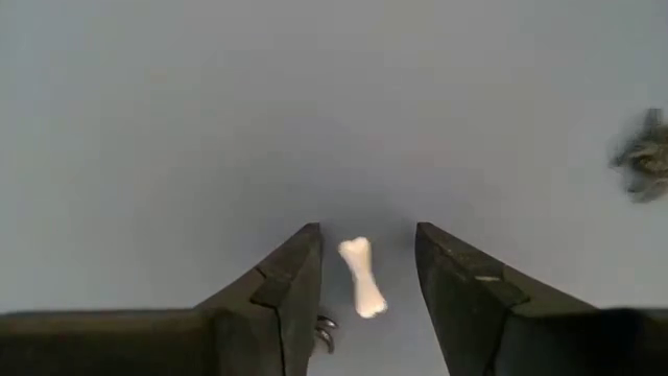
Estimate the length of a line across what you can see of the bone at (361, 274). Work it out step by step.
Real span ≈ 2.6 cm
Edges: (352, 239), (373, 317)
Apparent span = √((373 − 352)² + (317 − 239)²) = 81 px
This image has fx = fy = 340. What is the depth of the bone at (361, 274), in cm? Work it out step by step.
Distance from the camera = focal length × real span / apparent span = 340 × 2.6 / 81 = 10.9 cm
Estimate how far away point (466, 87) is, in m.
0.108
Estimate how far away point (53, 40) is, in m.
0.099
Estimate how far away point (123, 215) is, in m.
0.104
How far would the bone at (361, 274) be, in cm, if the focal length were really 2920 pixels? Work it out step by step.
Distance from the camera = focal length × real span / apparent span = 2920 × 2.6 / 81 = 93.7 cm
